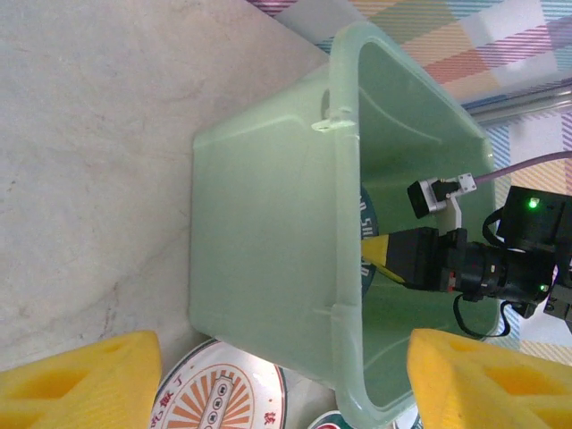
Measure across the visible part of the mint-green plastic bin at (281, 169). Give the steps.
Real span ≈ 26.1 cm
Edges: (254, 353), (427, 75)
Span in the image = √((427 - 254)² + (353 - 75)²) = 327 px
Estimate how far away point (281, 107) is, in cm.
24.7
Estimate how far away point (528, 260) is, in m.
0.34
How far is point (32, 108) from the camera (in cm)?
24.6
